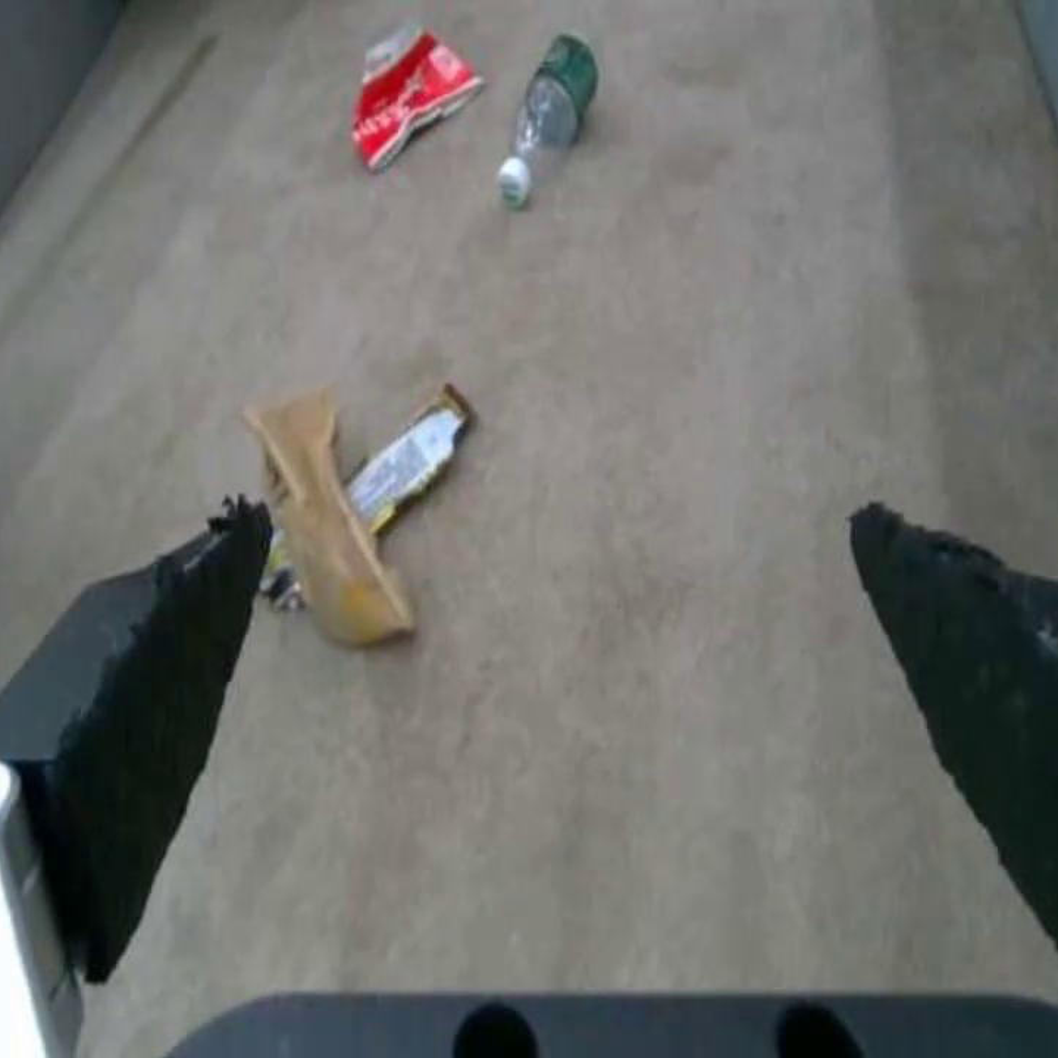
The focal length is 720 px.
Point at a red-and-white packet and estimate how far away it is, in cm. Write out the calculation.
Position in the image: (413, 96)
Opposite edges: (351, 127), (451, 50)
Span in the image = √((451 - 351)² + (127 - 50)²) = 126 px
Physical span ≈ 14.7 cm
Depth = focal length × physical span / span in the image = 720 × 14.7 / 126 = 84.0 cm
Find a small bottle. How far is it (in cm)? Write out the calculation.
Position in the image: (550, 116)
Opposite edges: (517, 113), (581, 134)
Span in the image = √((581 - 517)² + (134 - 113)²) = 67 px
Physical span ≈ 7.0 cm
Depth = focal length × physical span / span in the image = 720 × 7.0 / 67 = 75.2 cm
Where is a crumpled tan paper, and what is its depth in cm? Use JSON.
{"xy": [322, 523], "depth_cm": 47.9}
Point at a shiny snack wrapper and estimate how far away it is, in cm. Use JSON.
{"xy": [400, 465], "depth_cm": 55.1}
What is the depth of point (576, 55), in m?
0.718
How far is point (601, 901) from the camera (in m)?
0.377
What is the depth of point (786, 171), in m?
0.643
